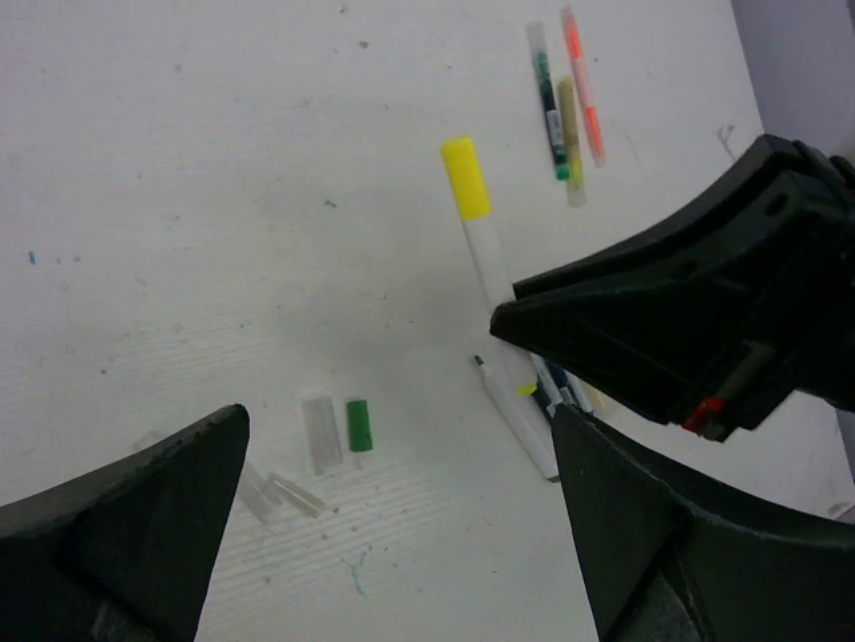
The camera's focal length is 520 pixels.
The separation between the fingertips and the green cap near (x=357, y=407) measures 17 centimetres.
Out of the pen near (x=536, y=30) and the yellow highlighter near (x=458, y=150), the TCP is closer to the yellow highlighter.
